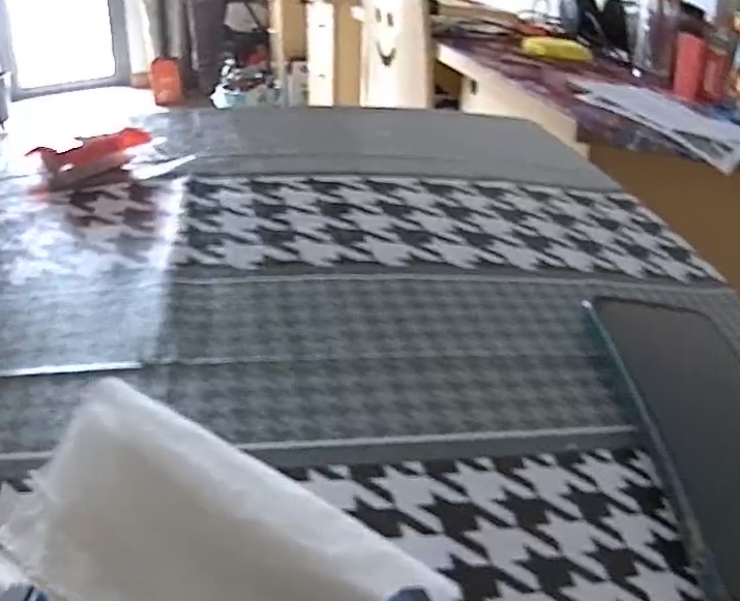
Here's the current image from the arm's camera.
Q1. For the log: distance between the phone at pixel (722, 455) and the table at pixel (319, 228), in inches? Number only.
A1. 8.6

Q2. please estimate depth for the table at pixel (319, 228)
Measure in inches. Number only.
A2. 12.9

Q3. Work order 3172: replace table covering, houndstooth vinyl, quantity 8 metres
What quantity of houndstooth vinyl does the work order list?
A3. 8 metres

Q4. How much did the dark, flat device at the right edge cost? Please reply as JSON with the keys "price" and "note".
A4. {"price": null, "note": "The photo doesn't show what it cost, so I can't tell."}

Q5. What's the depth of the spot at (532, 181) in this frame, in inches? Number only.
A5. 17.0

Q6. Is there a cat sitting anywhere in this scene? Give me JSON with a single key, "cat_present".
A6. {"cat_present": false}

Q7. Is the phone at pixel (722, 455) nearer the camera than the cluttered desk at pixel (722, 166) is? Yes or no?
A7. Yes.

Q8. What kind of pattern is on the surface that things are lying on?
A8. Black, white and grey houndstooth bands

